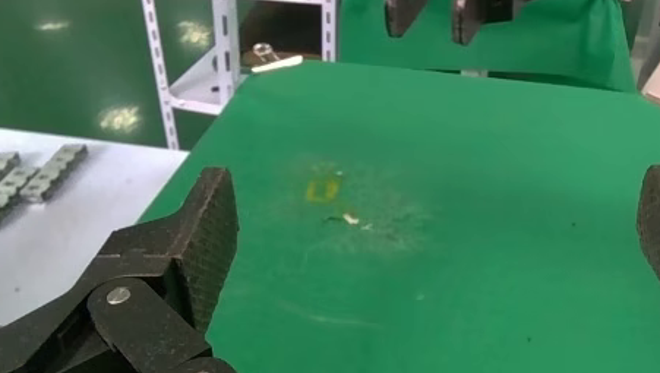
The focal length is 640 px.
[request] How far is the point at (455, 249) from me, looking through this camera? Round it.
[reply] Roughly 23in
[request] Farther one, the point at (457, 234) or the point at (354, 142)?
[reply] The point at (354, 142)
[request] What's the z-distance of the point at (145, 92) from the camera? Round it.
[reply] Roughly 95in
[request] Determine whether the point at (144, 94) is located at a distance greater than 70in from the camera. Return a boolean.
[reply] True
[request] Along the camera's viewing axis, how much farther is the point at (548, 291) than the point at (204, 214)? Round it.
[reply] Roughly 16in
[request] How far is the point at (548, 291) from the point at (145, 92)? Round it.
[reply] Roughly 84in
